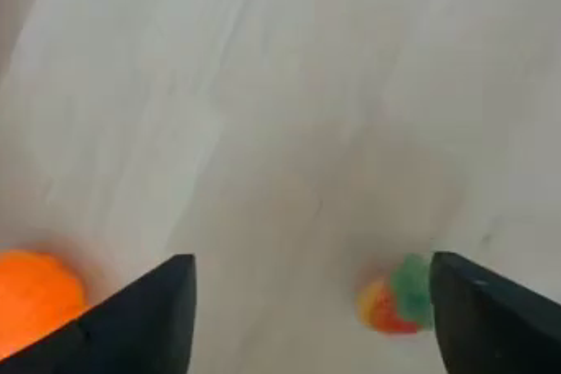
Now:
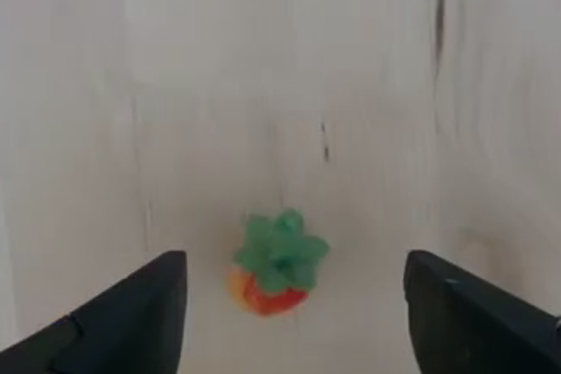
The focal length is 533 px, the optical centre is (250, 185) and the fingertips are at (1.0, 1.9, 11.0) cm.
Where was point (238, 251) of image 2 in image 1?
[388, 279]
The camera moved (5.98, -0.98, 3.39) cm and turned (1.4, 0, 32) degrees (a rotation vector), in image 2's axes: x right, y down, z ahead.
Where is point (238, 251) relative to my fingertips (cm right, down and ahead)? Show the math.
Match in image 1: (388, 279)
Lens distortion: small
With the camera's turn undone = (388, 279) rotated by (-1.4, 0, -32) degrees = (421, 204)
Shift in x = 421 - 238 = 183 px
Pixels from centre = 421 - 250 = 171 px
Depth = (focal length * move right - pixels from centre * move ahead) / shift = (533 * 5.98 - 171 * 3.39) / 183 = (3187.34 - 579.69) / 183 = 2607.65 / 183 = 14.2 cm
Right of the camera = (x - centre x) * depth / focal length = (238 - 250) * 14.2 / 533 = -0.3 cm
Down from the camera = (y - centre y) * depth / focal length = (251 - 185) * 14.2 / 533 = 1.8 cm
From the fingertips = (right, down, depth) - fingertips = (-0.3, 1.8, 14.2) - (1.0, 1.9, 11.0) = (-1.3, -0.1, 3.2) cm
If I closed now, would that point be between the fingertips? no
